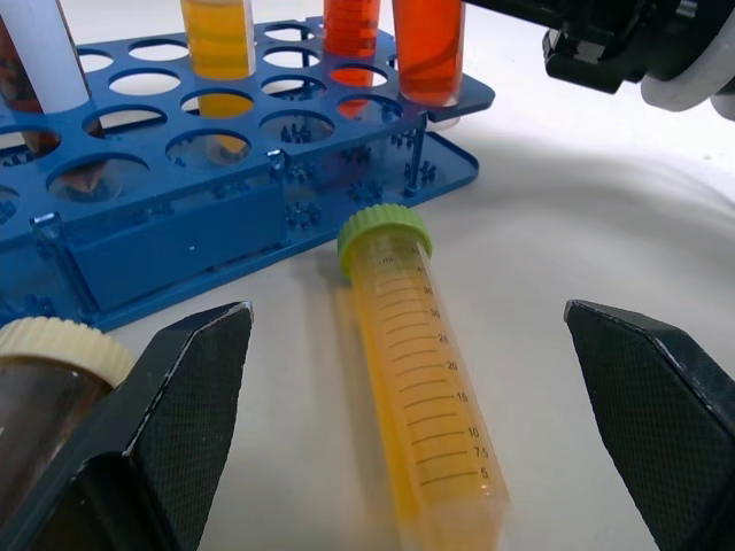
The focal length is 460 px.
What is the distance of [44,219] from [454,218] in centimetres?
16.2

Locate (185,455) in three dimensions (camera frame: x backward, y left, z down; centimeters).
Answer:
(-6.6, 2.7, 2.6)

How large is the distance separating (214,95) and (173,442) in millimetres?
178

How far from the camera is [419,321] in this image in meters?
0.14

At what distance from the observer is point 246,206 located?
6.49 inches

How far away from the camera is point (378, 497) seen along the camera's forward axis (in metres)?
0.13

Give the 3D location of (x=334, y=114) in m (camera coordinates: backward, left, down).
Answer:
(-0.188, 0.014, -0.068)

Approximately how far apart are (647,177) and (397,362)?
21.1 cm

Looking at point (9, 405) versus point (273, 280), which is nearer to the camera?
point (9, 405)

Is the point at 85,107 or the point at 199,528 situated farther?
the point at 85,107

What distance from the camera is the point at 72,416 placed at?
0.10 metres

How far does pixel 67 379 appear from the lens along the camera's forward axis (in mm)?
108

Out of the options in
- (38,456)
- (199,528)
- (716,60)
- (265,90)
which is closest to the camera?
(199,528)

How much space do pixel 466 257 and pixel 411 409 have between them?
0.308 ft

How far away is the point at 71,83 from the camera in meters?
0.17

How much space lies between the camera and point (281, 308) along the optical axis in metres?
0.17

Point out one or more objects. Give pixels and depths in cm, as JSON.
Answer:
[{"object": "yellow tube", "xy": [414, 385], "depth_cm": 12.6}]

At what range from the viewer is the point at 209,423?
0.07 meters
